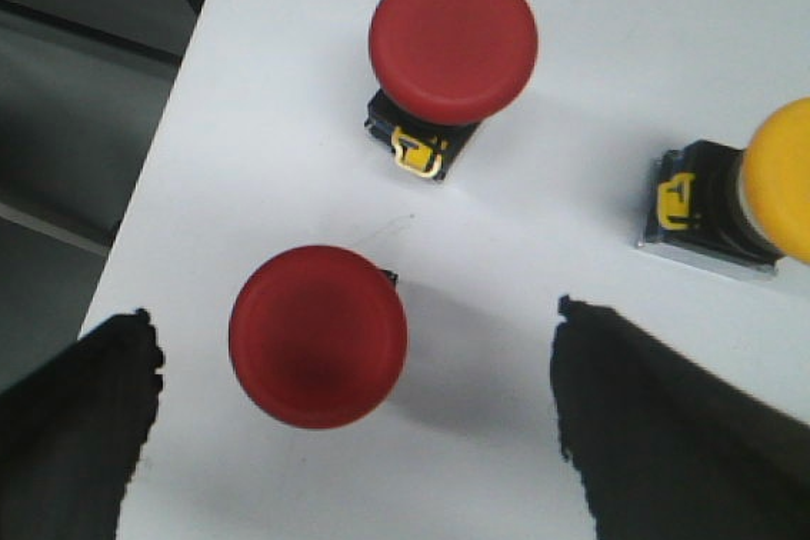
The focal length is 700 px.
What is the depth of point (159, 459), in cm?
22.0
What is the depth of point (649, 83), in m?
0.231
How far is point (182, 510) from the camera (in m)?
0.217
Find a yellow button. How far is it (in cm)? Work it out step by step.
Position in the image: (753, 197)
Edge pixels: (774, 113), (774, 245)
Span in pixels = 245 − 113 = 132 px
Physical span ≈ 2.9 cm
Depth = focal length × physical span ÷ span in pixels = 700 × 2.9 ÷ 132 = 15.4 cm
